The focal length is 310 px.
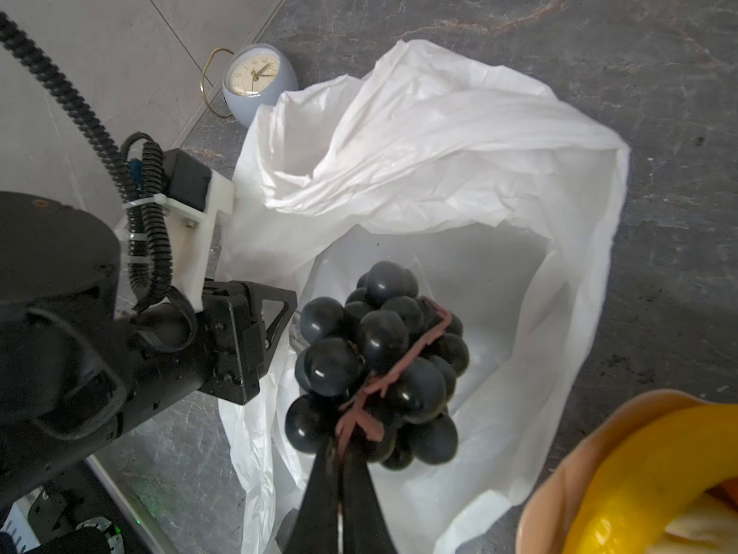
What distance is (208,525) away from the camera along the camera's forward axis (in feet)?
0.891

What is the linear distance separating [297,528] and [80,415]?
0.114m

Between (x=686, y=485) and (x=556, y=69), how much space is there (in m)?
0.336

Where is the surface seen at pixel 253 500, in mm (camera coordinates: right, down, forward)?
(-92, 165, 239)

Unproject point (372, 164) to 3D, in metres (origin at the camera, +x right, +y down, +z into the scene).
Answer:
(0.001, -0.041, 0.122)

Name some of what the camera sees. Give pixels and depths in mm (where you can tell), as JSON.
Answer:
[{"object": "yellow banana", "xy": [662, 446], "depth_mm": 173}, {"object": "white plastic bag", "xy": [446, 167]}]

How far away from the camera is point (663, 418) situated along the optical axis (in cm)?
18.3

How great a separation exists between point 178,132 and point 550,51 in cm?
51.0

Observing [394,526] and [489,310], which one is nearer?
[394,526]

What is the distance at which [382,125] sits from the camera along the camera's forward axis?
122mm

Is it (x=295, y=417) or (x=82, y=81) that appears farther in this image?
(x=82, y=81)

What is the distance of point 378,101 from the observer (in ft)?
0.405

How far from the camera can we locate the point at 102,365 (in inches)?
3.83

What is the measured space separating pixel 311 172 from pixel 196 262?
0.312 ft

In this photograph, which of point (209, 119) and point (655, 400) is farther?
point (209, 119)

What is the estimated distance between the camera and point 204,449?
29.1cm

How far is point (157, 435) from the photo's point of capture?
30.3 cm

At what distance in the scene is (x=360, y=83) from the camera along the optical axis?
0.160 metres
